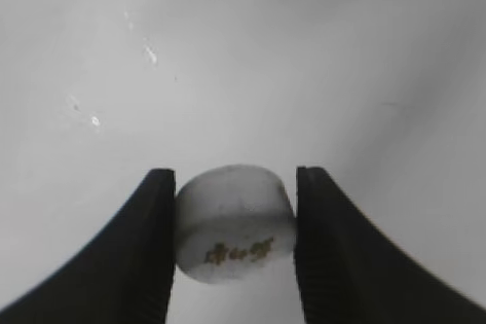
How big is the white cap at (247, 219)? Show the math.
True size ≈ 2.5 cm
Endpoints: (176, 233), (292, 211)
Size in pixels = sqrt((292 - 176)^2 + (233 - 211)^2) = 118 px
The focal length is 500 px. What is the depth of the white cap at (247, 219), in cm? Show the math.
Distance from the camera = focal length * true size / size in pixels = 500 * 2.5 / 118 = 10.6 cm
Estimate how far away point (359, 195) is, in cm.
24.2
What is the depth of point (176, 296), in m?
0.260
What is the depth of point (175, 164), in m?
0.238
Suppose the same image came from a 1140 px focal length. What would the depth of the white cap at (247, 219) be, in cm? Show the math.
Distance from the camera = focal length * true size / size in pixels = 1140 * 2.5 / 118 = 24.2 cm
